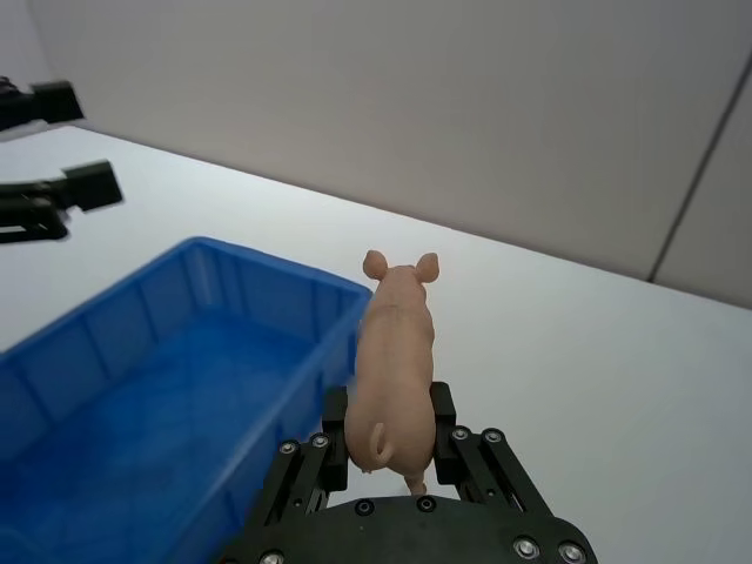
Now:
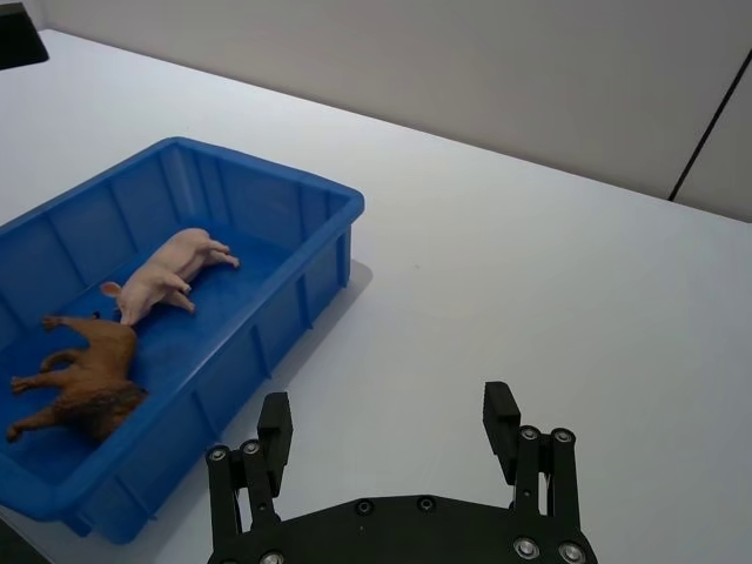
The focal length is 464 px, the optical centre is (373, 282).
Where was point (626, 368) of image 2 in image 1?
[626, 450]
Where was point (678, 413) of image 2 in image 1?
[680, 495]
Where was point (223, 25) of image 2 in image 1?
[236, 126]
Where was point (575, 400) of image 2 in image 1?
[580, 484]
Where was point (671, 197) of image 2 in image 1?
[652, 278]
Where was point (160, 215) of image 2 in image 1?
[181, 308]
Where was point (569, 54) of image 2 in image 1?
[550, 155]
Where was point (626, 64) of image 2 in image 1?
[602, 164]
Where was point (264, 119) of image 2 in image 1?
[273, 210]
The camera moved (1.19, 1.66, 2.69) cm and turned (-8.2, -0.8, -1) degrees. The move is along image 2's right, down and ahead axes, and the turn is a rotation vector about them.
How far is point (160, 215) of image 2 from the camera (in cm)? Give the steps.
Same point in image 1: (181, 308)
Lens distortion: small
With the camera's turn undone = (181, 308) rotated by (8.2, 0.8, 1) degrees = (188, 238)
Parallax in x = 188 - 160 = 28 px
Pixels from centre = 188 - 373 = -185 px
Depth = (focal length · move right - pixels from centre · move ahead) / parallax = (464 · 1.19 - (-185) · 2.69) / 28 = (552.16 - (-497.65)) / 28 = 1049.81 / 28 = 37.5 cm
